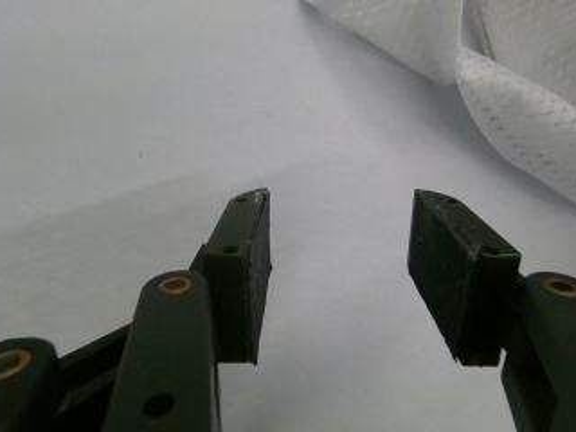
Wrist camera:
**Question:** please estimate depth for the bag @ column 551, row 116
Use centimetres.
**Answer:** 19.3 cm

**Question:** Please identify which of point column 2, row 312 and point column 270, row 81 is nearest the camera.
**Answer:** Point column 2, row 312

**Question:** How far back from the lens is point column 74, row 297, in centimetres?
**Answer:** 12.1 cm

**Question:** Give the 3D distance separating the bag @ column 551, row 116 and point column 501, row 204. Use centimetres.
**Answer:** 5.1 cm

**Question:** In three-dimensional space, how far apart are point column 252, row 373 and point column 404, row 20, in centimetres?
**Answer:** 17.9 cm

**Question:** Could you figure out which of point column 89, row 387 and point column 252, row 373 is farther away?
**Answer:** Point column 252, row 373

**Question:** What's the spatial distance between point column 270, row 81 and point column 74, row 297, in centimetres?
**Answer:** 11.8 cm

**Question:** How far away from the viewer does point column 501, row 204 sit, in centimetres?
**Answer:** 20.0 cm

